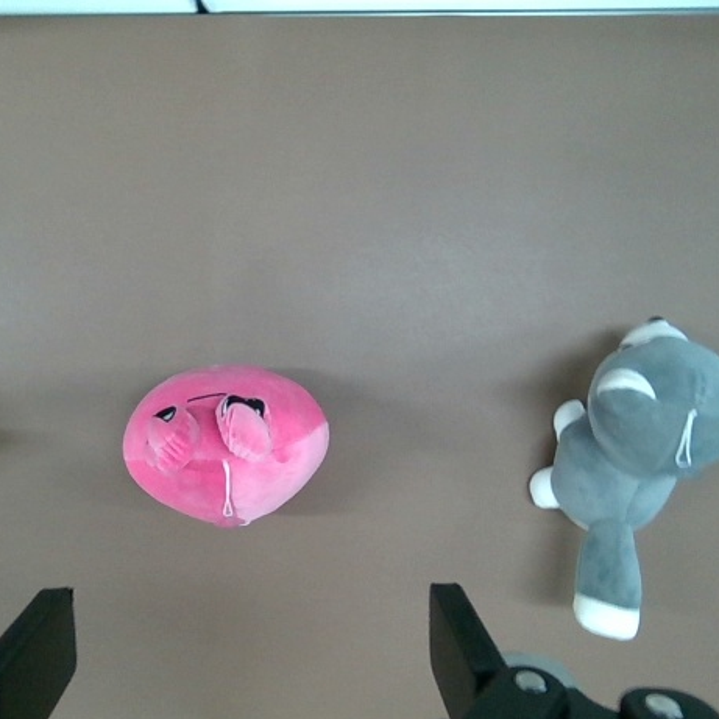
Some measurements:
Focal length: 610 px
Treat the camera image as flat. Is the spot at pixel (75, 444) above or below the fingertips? above
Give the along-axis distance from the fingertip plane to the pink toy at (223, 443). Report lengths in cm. approximately 31.9 cm
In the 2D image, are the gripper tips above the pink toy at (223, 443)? no
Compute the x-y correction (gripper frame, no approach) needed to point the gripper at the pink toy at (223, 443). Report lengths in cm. left by 4.1 cm / down by 3.1 cm
